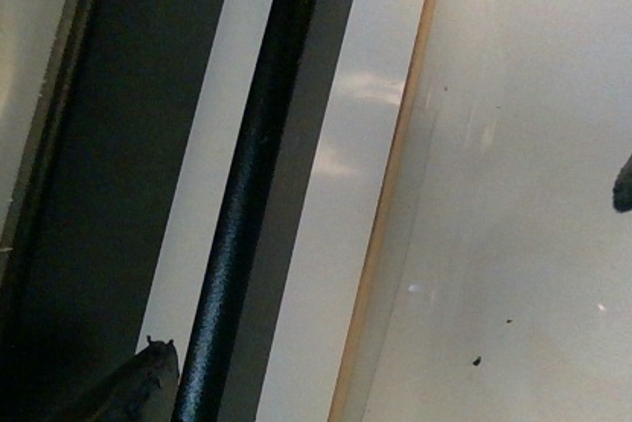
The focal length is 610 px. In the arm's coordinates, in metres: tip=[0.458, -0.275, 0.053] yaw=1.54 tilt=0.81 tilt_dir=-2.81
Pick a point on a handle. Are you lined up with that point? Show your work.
Handle: pixel (241, 239)
Going straight down, the gripper lands at: (516, 380)
Gap right in the picture: about -0.018 m
Gap up in the picture: about 0.017 m
Picture right, in the arm's axes = (cos(yaw), sin(yaw)) = (cos(1.54), sin(1.54)) = (0.031, 1.000)
Picture up, in the arm's axes = (-sin(yaw), cos(yaw)) = (-1.000, 0.031)
Move = gap right * picture right + gap up * picture up = -0.018 * (0.031, 1.000) + 0.017 * (-1.000, 0.031) = (-0.018, -0.017) m
New position = tip + move = (0.458, -0.275) + (-0.018, -0.017) = (0.440, -0.292) m
Length of the move = sqrt((-0.018)^2 + (-0.017)^2) = 0.025 m
Lined up (within 0.02 m)? 0.025 >= 0.02, so no
